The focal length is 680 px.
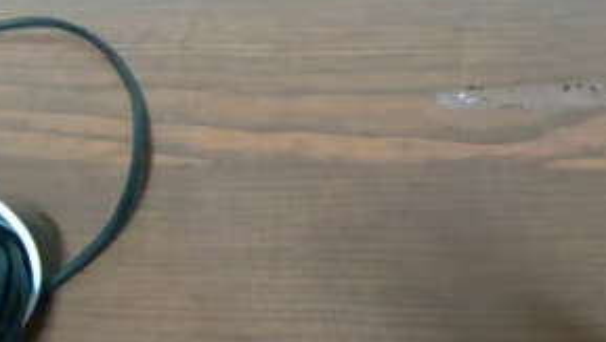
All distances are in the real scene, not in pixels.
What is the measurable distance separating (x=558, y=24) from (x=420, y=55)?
7.7 cm

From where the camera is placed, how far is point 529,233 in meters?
0.252

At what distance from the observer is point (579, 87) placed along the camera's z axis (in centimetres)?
31.3

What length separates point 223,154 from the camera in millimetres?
294

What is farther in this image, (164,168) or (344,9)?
(344,9)

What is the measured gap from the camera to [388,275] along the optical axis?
0.796 ft

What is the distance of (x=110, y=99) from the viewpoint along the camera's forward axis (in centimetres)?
32.6

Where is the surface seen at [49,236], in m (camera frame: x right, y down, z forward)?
(-0.099, 0.025, 0.266)

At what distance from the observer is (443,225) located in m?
0.258

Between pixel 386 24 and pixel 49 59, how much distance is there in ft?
0.577

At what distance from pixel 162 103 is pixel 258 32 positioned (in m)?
0.071

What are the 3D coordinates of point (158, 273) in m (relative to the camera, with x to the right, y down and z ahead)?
(-0.053, 0.038, 0.250)

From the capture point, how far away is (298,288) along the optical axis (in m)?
0.241

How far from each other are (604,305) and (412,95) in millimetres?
130

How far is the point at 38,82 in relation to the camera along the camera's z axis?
13.36 inches

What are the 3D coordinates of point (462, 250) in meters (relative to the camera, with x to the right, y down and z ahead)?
(0.059, 0.029, 0.249)

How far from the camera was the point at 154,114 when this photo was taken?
0.316m

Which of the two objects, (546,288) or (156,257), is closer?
(546,288)

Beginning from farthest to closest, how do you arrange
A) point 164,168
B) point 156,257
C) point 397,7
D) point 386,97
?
point 397,7 → point 386,97 → point 164,168 → point 156,257

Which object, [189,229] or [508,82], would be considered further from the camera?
[508,82]

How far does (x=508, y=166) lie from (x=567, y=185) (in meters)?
0.024

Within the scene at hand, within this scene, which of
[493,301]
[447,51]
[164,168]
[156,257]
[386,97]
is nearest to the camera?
[493,301]

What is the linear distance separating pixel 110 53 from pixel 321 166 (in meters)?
0.138
